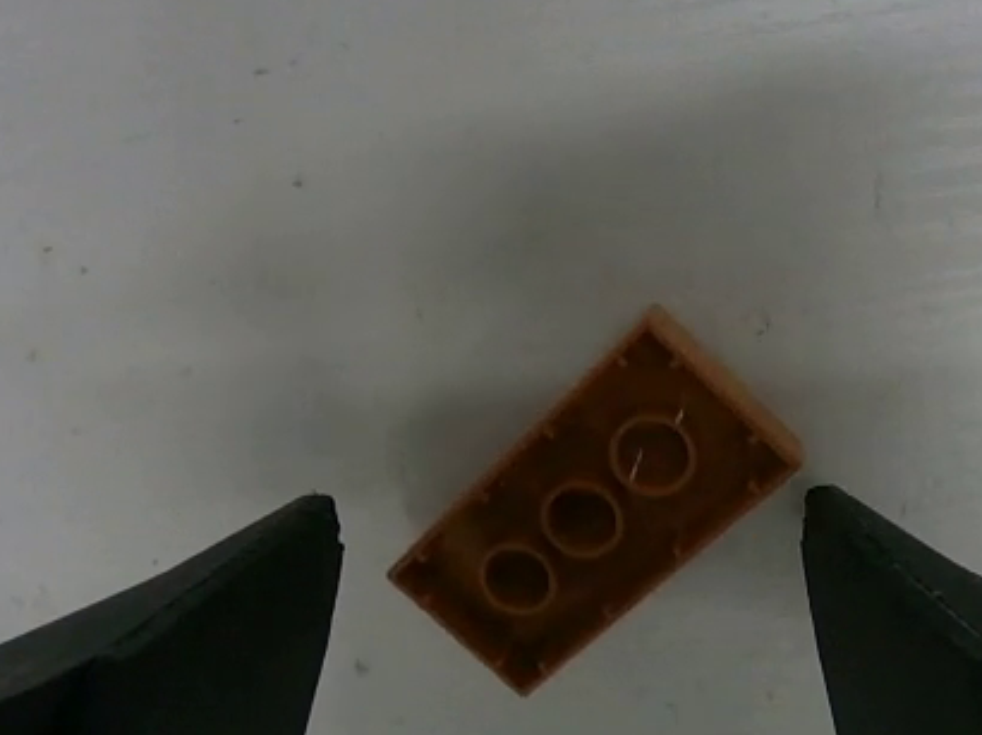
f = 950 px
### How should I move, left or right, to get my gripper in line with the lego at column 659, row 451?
Right.

